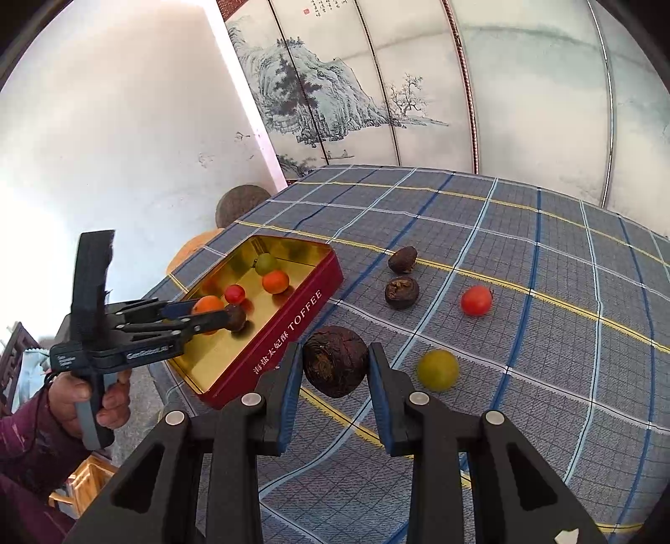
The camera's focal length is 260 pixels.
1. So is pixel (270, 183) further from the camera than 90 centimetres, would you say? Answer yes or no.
yes
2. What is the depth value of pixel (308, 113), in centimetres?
Looks like 124.9 centimetres.
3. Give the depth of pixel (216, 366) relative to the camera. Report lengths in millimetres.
Roughly 288 millimetres.
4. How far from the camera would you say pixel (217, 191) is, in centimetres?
Approximately 158.9 centimetres.
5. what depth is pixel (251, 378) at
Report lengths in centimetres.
Depth: 24.1 centimetres.
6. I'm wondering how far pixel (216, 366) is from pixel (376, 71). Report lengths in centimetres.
Looks like 125.3 centimetres.
